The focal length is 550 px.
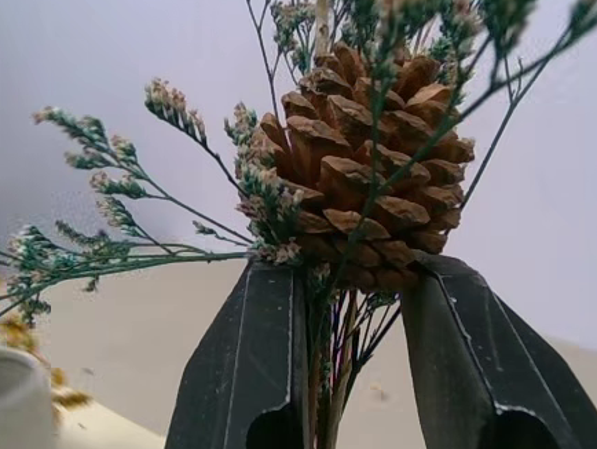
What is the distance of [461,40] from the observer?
82mm

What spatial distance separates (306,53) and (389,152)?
0.040 meters

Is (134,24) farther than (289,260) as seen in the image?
Yes

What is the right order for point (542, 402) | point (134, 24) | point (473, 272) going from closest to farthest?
point (542, 402) → point (473, 272) → point (134, 24)

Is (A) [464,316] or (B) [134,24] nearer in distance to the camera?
(A) [464,316]

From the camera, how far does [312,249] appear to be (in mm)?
86

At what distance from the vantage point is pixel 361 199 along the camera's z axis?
0.083 meters

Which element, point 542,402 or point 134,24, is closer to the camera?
point 542,402

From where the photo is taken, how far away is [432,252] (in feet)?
0.289

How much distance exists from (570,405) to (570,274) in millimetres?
588

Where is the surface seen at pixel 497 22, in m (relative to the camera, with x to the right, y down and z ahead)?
(0.024, -0.025, 0.065)

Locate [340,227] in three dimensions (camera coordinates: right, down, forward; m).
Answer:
(0.006, 0.001, 0.082)

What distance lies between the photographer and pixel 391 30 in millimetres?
80

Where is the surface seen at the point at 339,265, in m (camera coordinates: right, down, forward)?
(0.006, 0.006, 0.086)

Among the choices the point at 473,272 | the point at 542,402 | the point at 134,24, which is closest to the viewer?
the point at 542,402

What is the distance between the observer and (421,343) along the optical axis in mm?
86

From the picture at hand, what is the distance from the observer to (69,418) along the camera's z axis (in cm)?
42.9

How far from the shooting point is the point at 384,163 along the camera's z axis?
0.269 feet

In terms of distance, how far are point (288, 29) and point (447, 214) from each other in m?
0.054

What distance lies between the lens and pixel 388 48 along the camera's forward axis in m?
0.080

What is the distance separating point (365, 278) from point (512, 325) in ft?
0.076

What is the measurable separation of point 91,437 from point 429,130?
404 mm

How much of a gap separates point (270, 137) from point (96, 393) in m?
0.442
